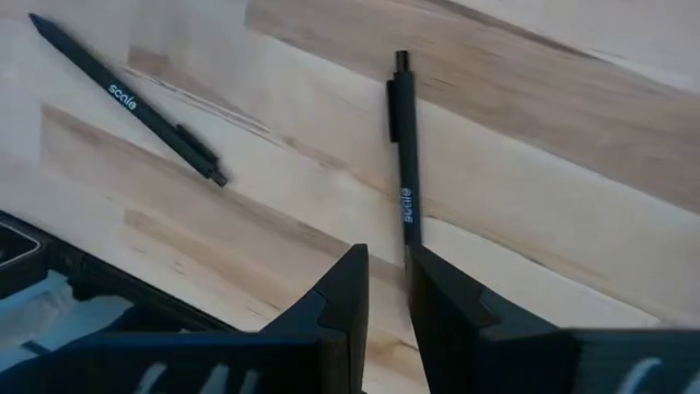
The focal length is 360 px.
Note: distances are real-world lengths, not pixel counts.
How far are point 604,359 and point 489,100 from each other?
0.510 feet

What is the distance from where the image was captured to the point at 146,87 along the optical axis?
0.651 ft

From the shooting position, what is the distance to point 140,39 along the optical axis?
0.623 feet

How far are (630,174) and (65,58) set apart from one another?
12.50 inches

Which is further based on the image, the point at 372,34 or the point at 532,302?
the point at 532,302

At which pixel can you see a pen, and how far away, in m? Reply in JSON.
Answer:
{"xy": [405, 153], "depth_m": 0.179}

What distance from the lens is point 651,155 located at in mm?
167

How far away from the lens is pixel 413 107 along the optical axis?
17.4 centimetres

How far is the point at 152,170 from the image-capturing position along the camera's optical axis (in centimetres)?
21.5

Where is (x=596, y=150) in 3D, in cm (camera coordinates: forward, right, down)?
(17.0, 11.6, -2.3)

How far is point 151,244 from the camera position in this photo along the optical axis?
23.4 cm

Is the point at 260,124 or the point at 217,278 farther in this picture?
the point at 217,278

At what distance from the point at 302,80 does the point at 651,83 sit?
16.3 centimetres

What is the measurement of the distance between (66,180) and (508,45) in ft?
0.915

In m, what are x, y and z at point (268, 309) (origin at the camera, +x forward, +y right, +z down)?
(0.233, -0.059, 0.073)

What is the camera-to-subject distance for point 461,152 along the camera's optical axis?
0.181 meters

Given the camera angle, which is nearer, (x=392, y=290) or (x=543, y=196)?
(x=543, y=196)

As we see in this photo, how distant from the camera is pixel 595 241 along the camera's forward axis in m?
0.183
